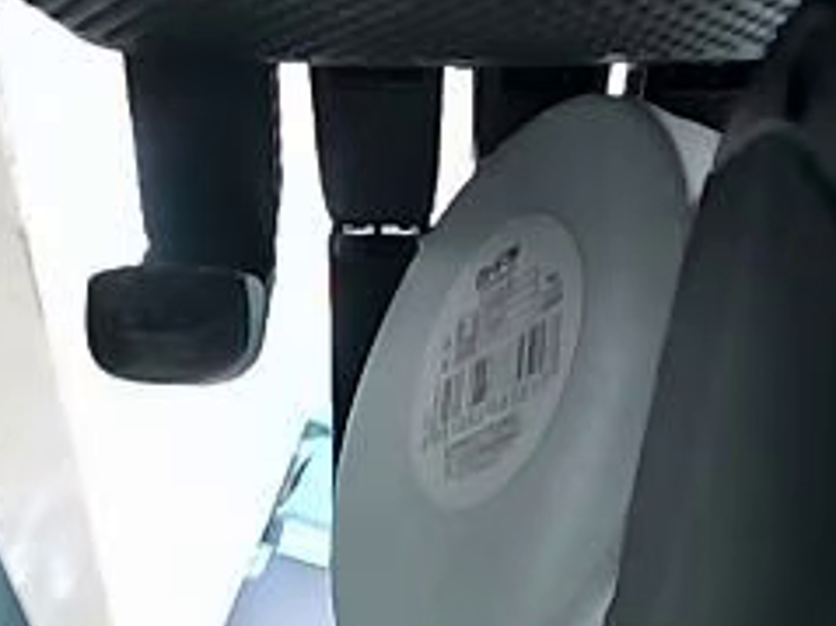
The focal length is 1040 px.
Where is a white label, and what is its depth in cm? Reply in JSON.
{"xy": [501, 351], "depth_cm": 9.7}
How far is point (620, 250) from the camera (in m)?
0.086
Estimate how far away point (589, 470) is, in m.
0.083
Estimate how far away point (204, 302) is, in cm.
12.8
